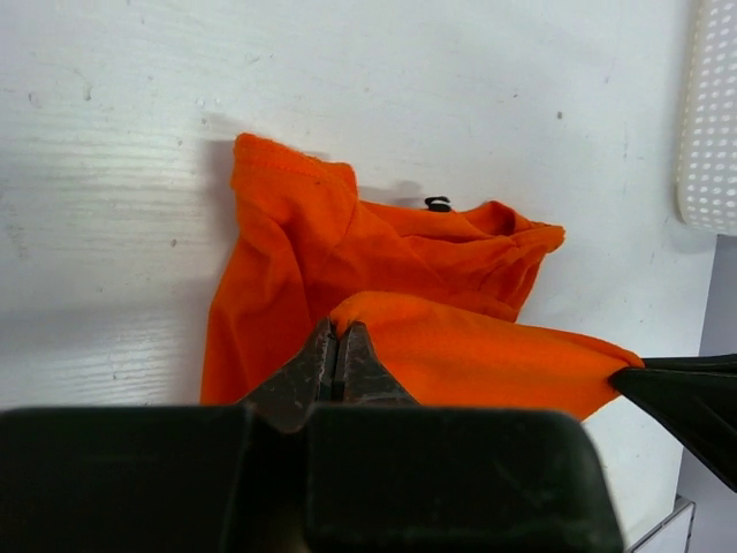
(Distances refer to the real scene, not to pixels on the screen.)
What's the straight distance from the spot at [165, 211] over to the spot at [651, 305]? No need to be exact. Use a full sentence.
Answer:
From the spot at [165, 211] to the spot at [651, 305] it is 0.51 m.
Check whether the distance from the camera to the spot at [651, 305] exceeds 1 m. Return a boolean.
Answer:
false
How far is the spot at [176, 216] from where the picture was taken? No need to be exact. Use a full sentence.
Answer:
The depth of the spot at [176, 216] is 0.19 m.
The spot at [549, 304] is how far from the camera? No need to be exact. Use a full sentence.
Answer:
The spot at [549, 304] sits 0.37 m from the camera.
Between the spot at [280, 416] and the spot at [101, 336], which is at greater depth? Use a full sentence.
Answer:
Of the spot at [280, 416] and the spot at [101, 336], the camera is farther from the spot at [101, 336].
